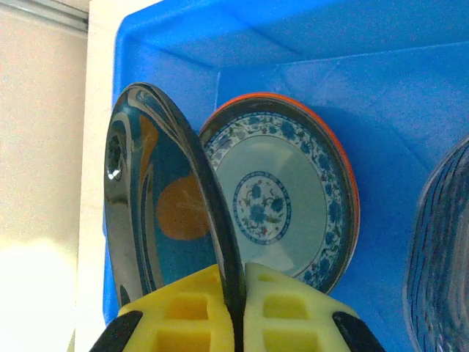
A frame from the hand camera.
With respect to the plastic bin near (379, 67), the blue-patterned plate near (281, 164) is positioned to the left in the frame.
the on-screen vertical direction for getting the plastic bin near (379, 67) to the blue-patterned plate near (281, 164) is down
